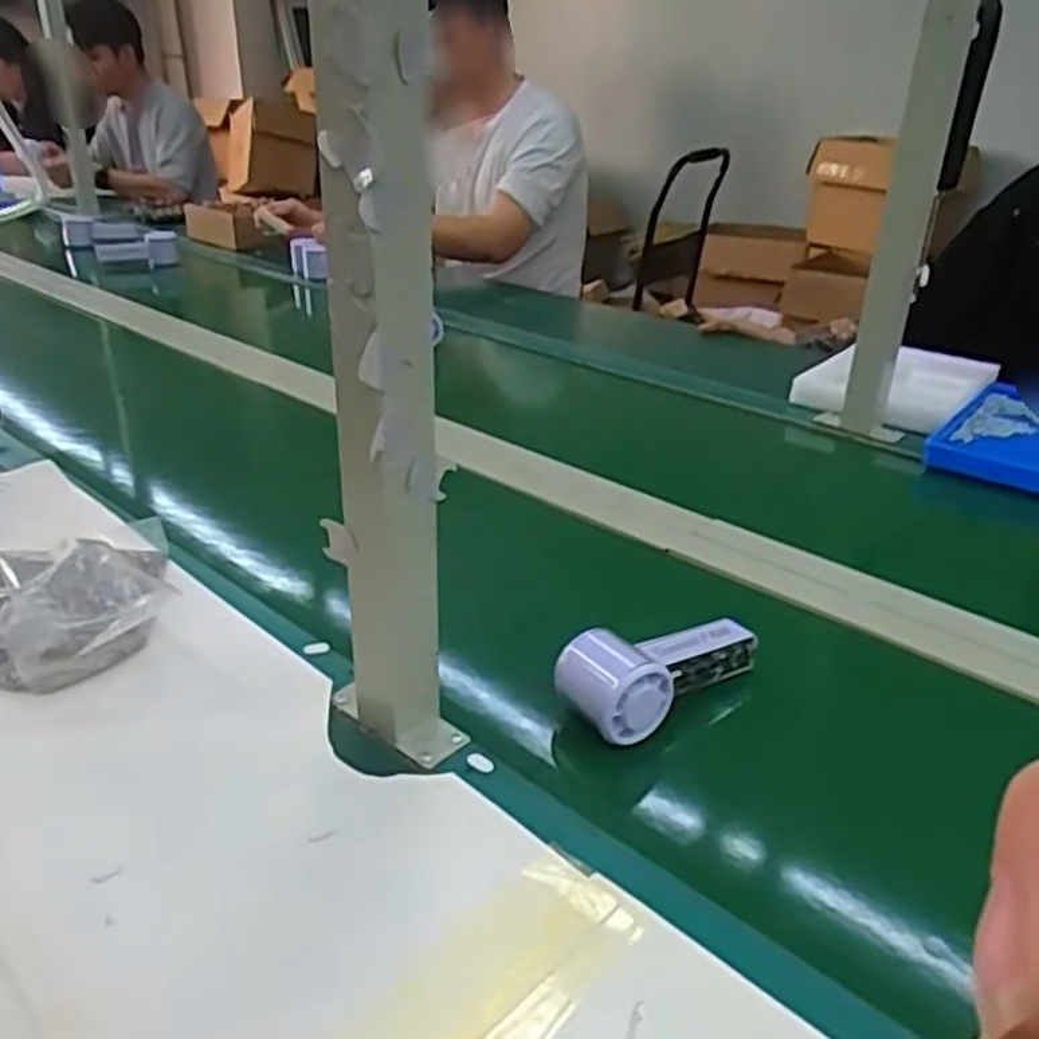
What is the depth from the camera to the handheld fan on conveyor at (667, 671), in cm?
60.6
